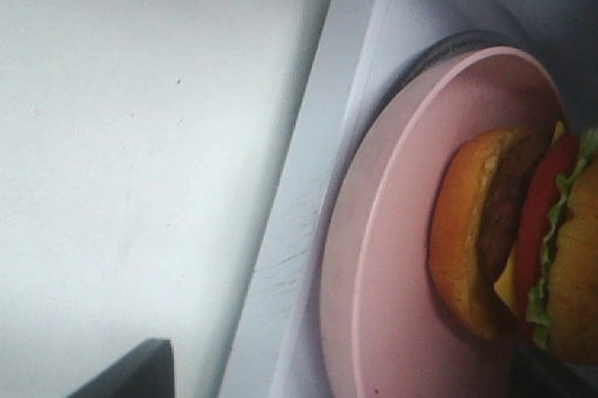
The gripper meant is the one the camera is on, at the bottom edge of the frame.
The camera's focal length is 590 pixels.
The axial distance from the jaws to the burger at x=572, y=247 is 4.8 inches.
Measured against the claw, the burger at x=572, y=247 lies right.
